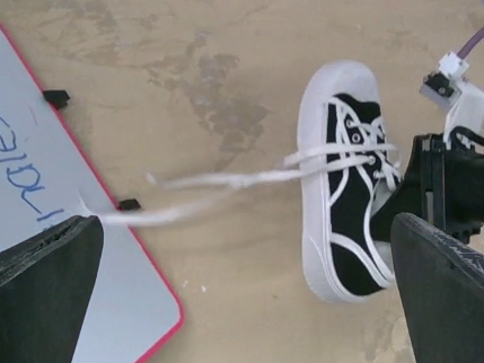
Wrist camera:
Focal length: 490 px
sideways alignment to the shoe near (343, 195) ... 7.4 cm to the right
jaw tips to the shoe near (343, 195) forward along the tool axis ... 18.1 cm
